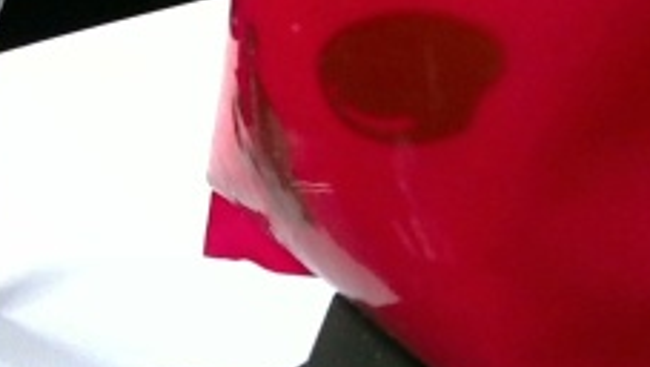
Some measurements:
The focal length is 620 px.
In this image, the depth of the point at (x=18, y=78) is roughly 34.8 cm.
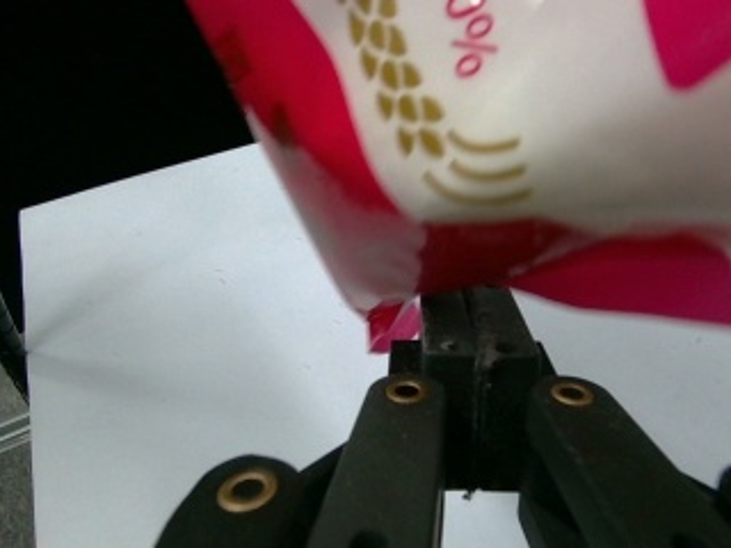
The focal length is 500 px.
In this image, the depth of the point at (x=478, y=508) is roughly 16.1 cm.
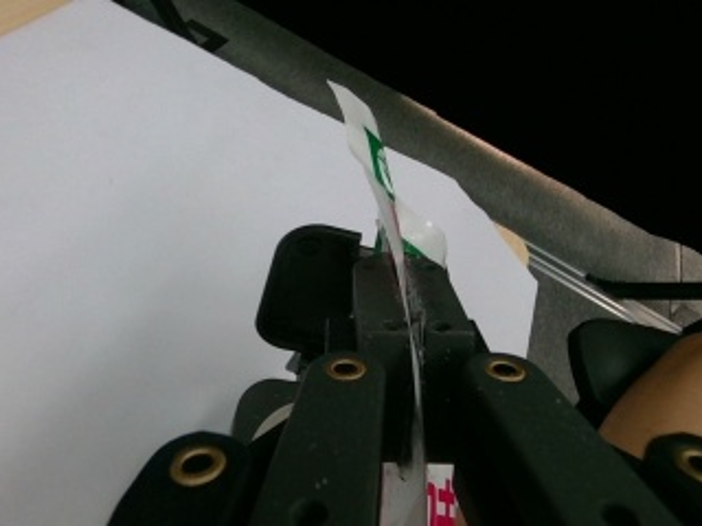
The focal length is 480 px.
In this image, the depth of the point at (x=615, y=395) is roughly 36.7 cm.
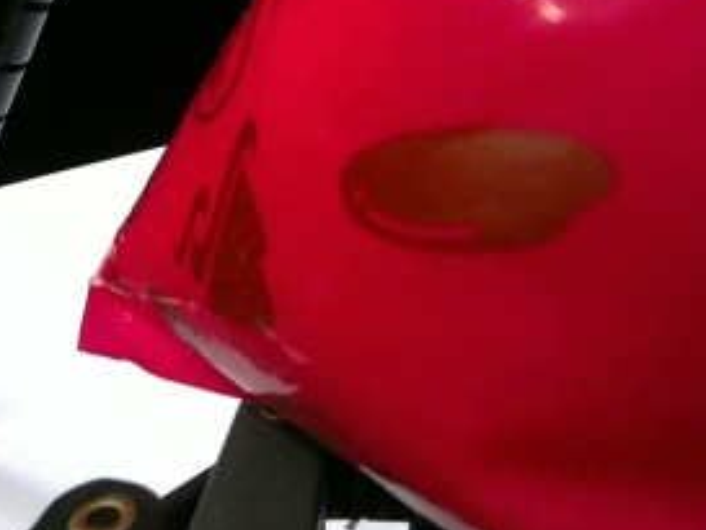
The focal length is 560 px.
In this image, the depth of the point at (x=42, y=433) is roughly 19.8 cm.
